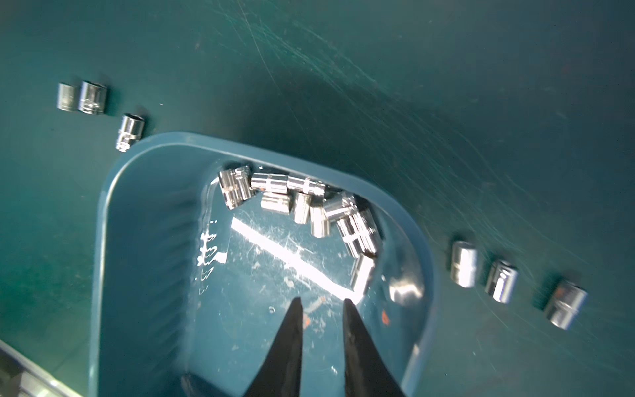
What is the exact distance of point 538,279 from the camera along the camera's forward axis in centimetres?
14.1

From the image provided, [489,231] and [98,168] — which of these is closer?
[489,231]

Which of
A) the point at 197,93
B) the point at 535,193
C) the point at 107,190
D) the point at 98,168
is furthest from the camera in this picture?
the point at 98,168

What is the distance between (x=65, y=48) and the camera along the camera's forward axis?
0.553 ft

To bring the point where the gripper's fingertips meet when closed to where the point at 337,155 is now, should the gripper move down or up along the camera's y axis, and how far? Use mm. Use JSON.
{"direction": "up", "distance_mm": 74}

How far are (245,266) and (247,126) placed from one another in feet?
0.316

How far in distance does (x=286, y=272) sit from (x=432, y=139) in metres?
0.130

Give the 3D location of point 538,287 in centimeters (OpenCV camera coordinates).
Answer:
(14.2, 5.6, 14.1)

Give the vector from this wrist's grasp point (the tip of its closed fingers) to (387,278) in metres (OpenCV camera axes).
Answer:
(0.046, 0.001, 0.049)

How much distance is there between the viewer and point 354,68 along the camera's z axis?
0.139 metres

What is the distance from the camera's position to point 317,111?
0.147m

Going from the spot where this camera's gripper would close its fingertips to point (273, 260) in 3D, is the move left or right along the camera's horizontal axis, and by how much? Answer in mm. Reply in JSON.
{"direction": "left", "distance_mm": 32}

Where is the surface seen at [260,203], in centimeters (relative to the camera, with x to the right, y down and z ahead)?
(-4.0, 0.7, 16.0)

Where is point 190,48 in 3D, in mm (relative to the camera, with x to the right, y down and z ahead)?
(-87, -93, 154)

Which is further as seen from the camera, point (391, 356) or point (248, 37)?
point (248, 37)

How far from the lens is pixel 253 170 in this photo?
15.3 cm

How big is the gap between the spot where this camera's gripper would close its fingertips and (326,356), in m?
0.099

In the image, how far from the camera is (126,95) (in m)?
0.166

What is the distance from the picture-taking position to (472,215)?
141mm

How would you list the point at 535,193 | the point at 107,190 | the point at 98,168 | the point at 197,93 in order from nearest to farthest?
the point at 107,190, the point at 535,193, the point at 197,93, the point at 98,168

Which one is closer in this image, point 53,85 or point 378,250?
point 378,250

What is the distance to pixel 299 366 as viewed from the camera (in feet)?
0.277

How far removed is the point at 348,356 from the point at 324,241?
84mm

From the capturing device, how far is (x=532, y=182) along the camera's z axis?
0.133 meters

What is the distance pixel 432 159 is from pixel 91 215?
0.883ft

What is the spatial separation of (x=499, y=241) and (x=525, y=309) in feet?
0.154

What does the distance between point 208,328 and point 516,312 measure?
0.744 ft
